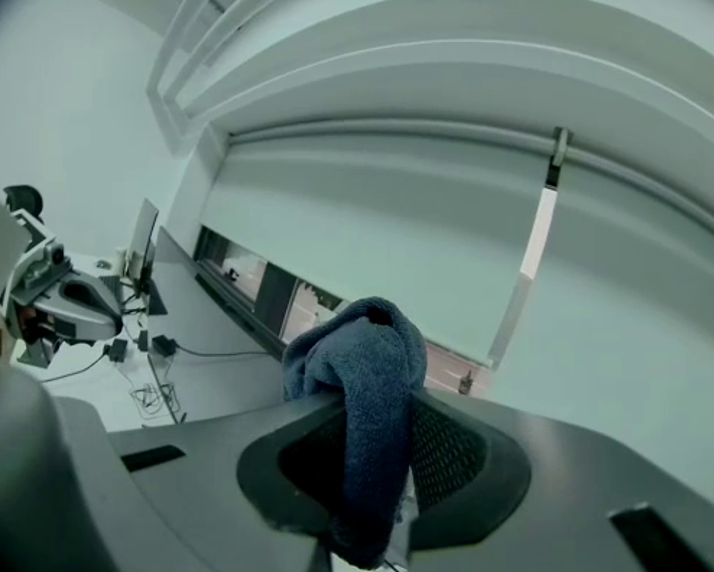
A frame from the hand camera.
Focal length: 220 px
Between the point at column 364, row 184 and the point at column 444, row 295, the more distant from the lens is the point at column 364, row 184.
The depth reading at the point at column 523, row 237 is 421 mm.
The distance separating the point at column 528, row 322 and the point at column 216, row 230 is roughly 1492 mm.
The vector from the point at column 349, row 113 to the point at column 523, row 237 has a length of 732 mm.
